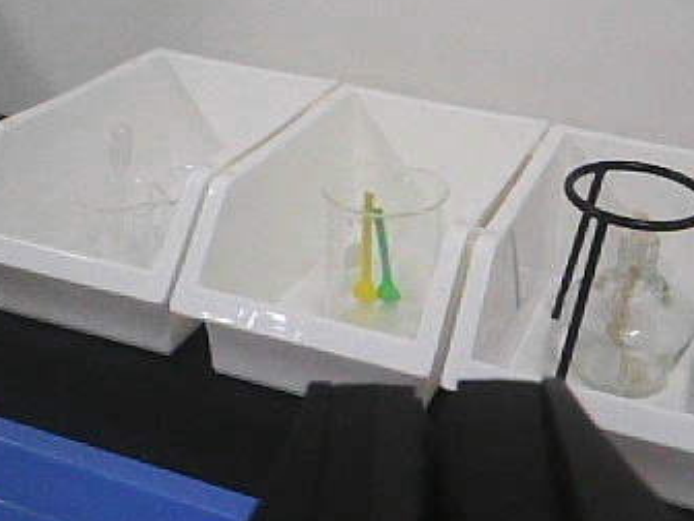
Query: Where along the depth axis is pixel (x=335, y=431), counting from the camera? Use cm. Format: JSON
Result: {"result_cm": 10.8}
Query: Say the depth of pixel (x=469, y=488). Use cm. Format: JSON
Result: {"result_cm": 9.7}
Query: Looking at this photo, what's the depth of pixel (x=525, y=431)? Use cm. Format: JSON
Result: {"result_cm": 10.6}
